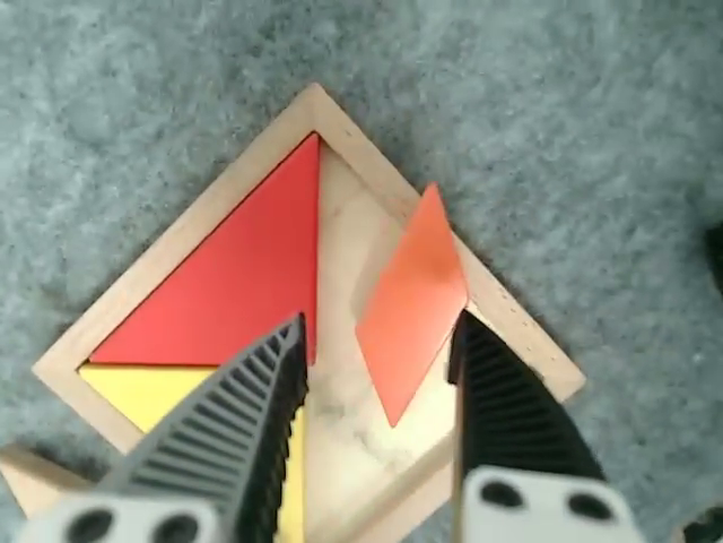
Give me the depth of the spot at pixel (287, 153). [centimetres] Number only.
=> 14.3
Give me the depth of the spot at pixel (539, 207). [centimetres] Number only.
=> 15.4
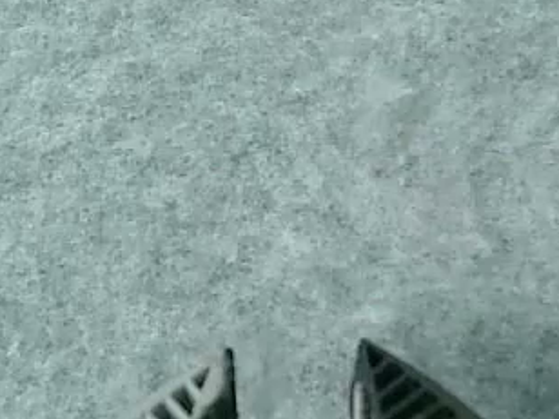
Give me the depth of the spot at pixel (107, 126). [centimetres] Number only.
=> 20.3
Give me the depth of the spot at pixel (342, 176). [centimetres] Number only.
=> 18.9
